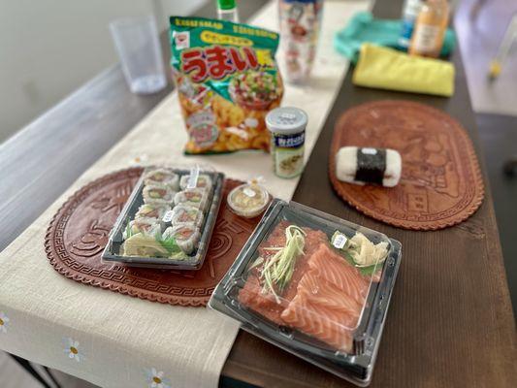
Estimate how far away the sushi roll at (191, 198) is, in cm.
71.1
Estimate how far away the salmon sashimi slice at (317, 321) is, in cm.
53.3
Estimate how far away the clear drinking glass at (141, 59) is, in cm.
113.1
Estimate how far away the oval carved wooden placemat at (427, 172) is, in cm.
84.7
